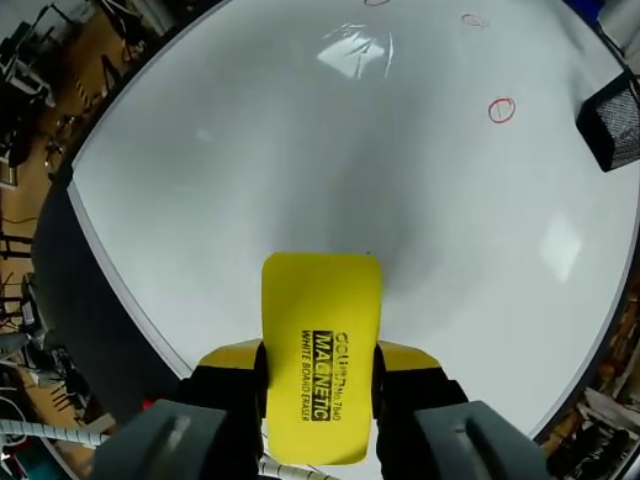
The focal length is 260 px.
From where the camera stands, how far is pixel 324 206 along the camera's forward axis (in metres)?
0.170

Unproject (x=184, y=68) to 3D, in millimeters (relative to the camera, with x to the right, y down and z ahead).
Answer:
(-134, -167, 189)

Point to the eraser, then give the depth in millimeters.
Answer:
[323, 355], 90 millimeters

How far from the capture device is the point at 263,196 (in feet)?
0.570

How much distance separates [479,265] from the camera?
160 mm

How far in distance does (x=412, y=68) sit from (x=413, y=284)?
172 mm

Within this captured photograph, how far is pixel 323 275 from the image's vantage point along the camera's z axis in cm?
9.6

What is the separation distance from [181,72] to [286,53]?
10.7 centimetres

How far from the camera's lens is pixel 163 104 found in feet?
0.615

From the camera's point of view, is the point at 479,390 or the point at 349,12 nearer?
the point at 479,390

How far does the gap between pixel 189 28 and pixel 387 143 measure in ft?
0.863

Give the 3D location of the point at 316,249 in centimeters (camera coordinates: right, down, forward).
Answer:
(-0.2, 0.6, 16.9)

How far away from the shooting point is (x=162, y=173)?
0.598 ft

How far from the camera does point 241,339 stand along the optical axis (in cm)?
16.9

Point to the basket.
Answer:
(612,133)

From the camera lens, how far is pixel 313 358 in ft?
0.294

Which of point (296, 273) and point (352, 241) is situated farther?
point (352, 241)

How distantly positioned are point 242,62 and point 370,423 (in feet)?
0.879
